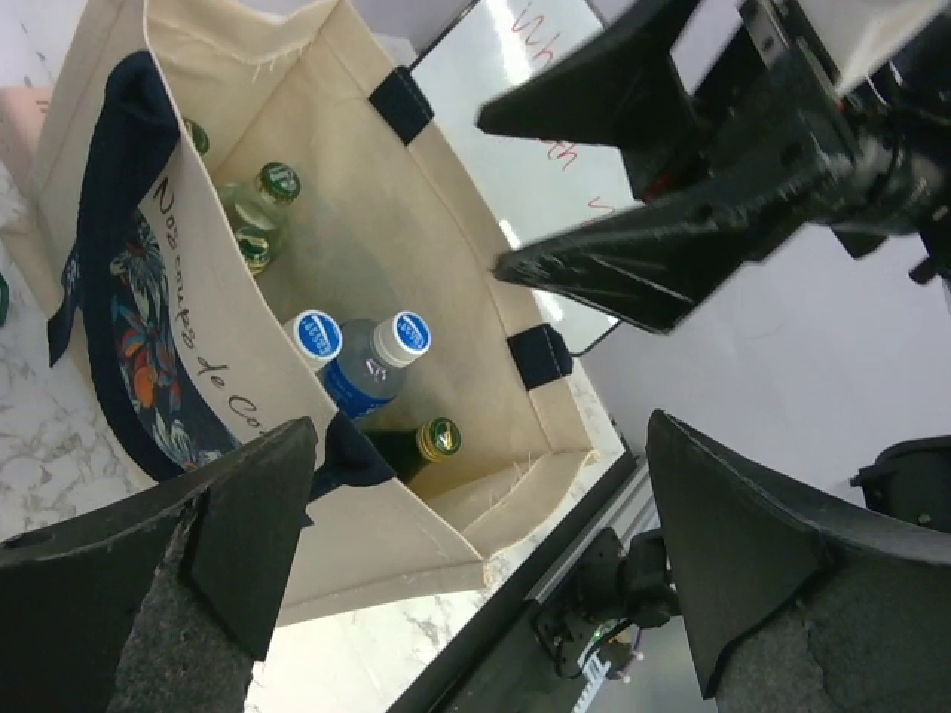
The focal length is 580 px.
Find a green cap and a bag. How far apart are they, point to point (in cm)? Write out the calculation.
Green cap: at (278, 178), depth ~ 38.2 cm
Bag: at (196, 370), depth ~ 29.8 cm
Offset in the image plane ~ 12.5 cm
Depth offset = 38.2 - 29.8 = 8.4 cm
Distance = sqrt(offset in the image plane**2 + depth offset**2) = sqrt(12.5**2 + 8.4**2) = 15.1 cm
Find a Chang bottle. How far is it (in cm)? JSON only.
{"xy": [256, 204], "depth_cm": 38.9}
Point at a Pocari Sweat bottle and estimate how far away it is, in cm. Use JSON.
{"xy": [364, 378], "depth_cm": 37.2}
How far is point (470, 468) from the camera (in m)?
0.406
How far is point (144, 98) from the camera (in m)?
0.242
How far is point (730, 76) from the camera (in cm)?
24.7
